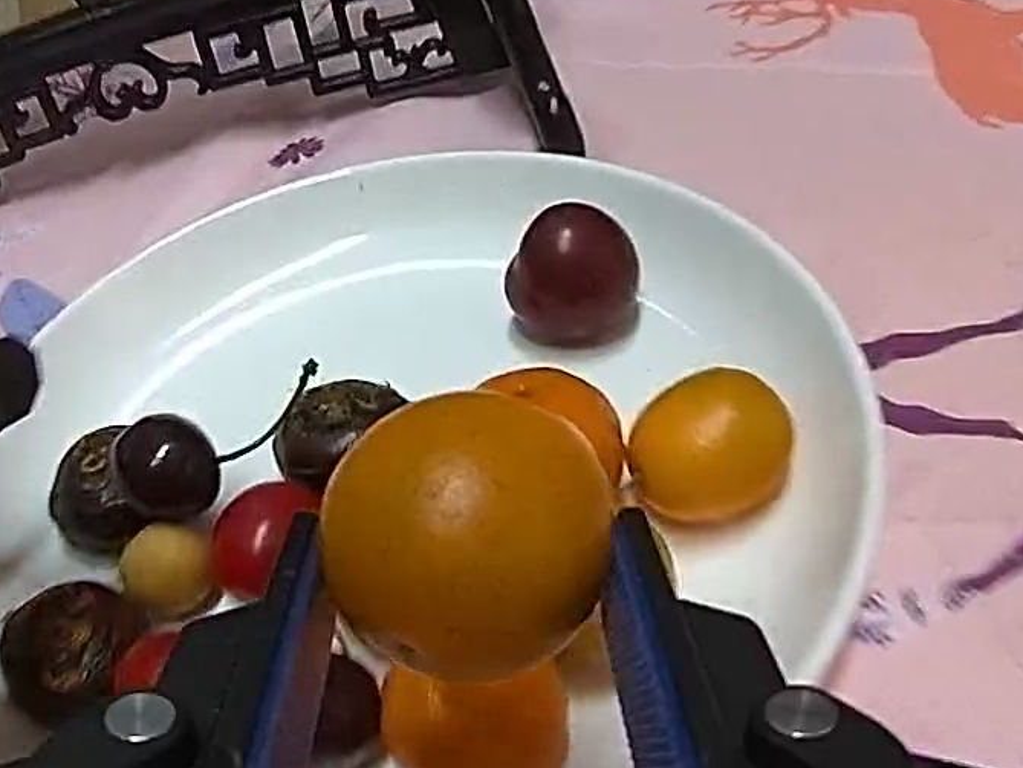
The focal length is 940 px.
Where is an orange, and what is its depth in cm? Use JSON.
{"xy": [467, 513], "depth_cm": 10.5}
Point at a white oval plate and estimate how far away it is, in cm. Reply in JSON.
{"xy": [373, 271], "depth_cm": 32.7}
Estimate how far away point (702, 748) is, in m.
0.073
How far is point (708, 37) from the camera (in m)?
0.446
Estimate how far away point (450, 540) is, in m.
0.104
